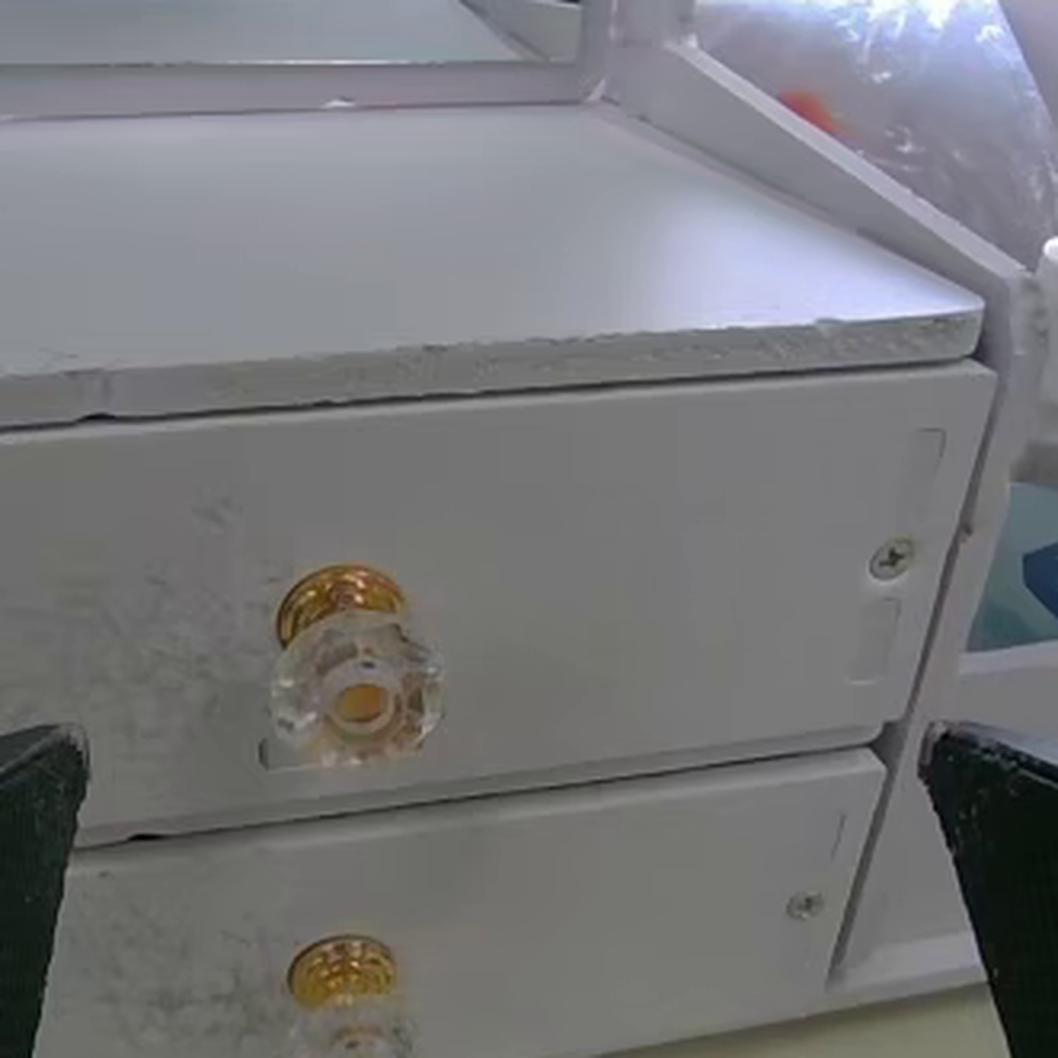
<question>If the left half of the photo were blacked out, could you still see the top drawer knob?
A. no B. yes</question>
<answer>A. no</answer>
<question>Suppose the right side of the image were blacked out. Would the top drawer knob be hidden?
A. no B. yes</question>
<answer>A. no</answer>
